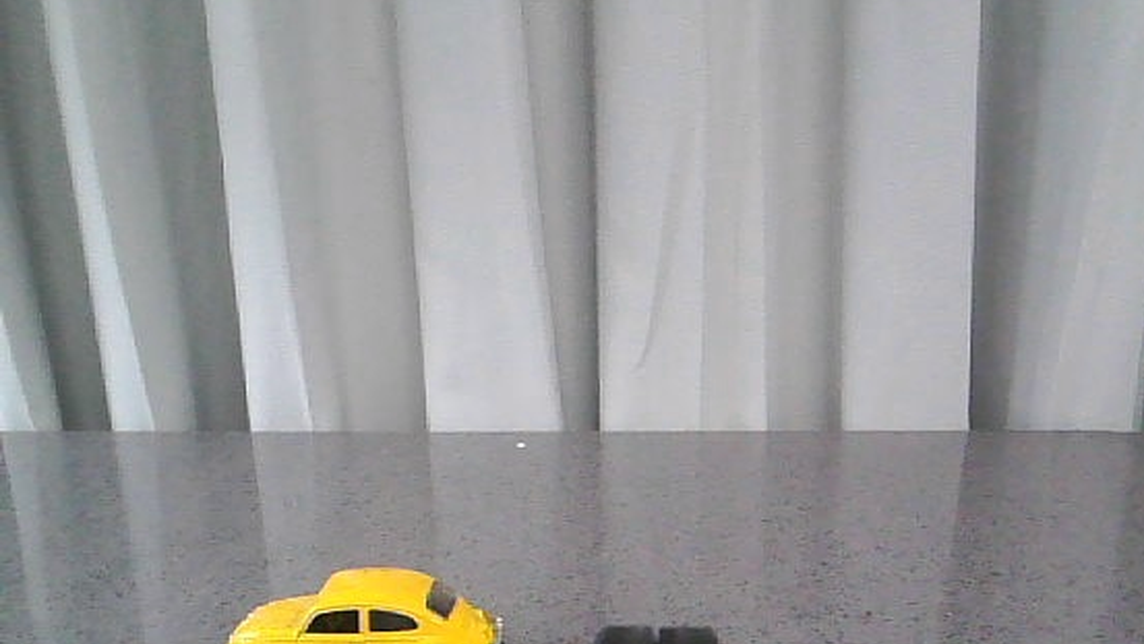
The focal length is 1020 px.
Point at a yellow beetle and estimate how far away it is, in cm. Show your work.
Location: (379, 624)
Endpoints: (231, 636), (502, 627)
Apparent size = sqrt((502 - 231)^2 + (636 - 627)^2) = 271 px
Physical size: about 10.5 cm
Distance from the camera = focal length * physical size / apparent size = 1020 * 10.5 / 271 = 39.5 cm
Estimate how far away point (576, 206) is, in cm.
73.5
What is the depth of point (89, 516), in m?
0.59
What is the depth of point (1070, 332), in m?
0.74
